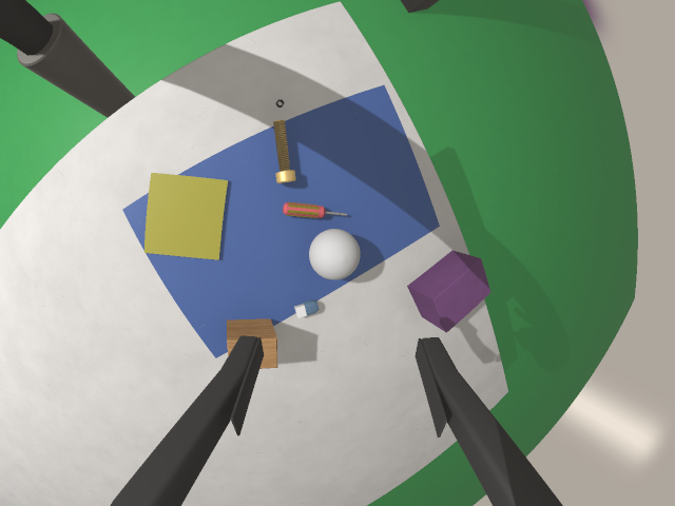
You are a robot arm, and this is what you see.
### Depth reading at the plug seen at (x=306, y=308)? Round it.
16 inches

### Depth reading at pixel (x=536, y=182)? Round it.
70 inches

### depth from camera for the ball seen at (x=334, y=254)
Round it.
14 inches

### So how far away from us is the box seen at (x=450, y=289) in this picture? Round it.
17 inches

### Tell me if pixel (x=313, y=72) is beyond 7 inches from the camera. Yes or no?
yes

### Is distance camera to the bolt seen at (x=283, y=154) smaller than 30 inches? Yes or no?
yes

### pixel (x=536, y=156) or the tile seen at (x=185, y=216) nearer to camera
the tile seen at (x=185, y=216)

